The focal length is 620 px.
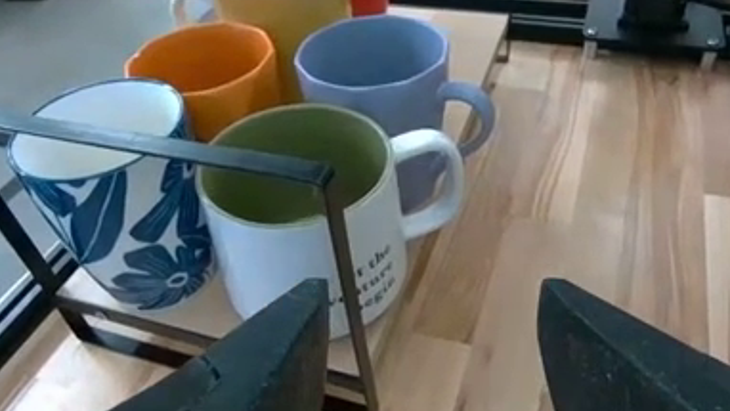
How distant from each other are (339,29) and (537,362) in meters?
0.23

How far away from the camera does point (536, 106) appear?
544 mm

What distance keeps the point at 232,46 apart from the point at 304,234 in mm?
181

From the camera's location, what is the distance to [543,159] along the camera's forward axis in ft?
1.60

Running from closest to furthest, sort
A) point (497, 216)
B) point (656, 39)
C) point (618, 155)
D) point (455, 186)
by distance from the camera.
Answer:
point (455, 186) → point (497, 216) → point (618, 155) → point (656, 39)

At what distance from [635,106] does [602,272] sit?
0.20 meters

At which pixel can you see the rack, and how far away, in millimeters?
(211,155), 231 millimeters

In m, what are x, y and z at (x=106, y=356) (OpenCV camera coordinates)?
(-0.160, 0.093, 0.387)

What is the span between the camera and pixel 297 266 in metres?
0.28

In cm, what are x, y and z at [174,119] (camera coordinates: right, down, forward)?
(-9.1, -4.2, 30.1)

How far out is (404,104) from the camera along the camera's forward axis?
0.33 meters

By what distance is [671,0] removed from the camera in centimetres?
56.1

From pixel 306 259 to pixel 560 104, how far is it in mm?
354

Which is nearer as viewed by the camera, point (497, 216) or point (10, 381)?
point (10, 381)

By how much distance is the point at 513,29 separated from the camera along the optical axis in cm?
63.1

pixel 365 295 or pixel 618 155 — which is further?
pixel 618 155

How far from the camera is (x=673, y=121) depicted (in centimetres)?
51.0

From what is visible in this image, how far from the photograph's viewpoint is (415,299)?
397 mm
